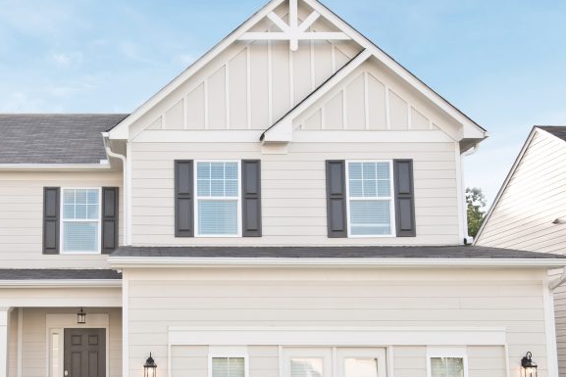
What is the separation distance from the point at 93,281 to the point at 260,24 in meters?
5.95

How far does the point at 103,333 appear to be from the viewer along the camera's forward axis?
12257mm

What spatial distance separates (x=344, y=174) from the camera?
38.0ft

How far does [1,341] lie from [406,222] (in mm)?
8118

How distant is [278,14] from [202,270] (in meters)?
5.59

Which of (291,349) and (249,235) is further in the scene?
(249,235)

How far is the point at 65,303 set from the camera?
1068cm

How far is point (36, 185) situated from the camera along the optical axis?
12600 mm

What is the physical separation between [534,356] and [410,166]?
158 inches

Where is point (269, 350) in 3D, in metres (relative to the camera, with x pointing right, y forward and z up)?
(-0.23, 9.13, -2.58)

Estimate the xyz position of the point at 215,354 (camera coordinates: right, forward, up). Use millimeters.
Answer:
(-1078, 8955, -2644)

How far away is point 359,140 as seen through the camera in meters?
11.8

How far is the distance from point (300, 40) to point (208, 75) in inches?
75.8

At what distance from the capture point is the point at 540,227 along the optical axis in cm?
1785

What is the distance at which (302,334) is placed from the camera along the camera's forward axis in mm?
9290

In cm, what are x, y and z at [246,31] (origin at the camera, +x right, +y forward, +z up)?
(-79, 1176, 294)

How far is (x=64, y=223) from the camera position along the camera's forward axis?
1256 centimetres

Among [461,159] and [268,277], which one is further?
[461,159]

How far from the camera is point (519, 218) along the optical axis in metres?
18.7

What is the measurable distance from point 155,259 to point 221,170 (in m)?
2.79

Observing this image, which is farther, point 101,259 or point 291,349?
point 101,259
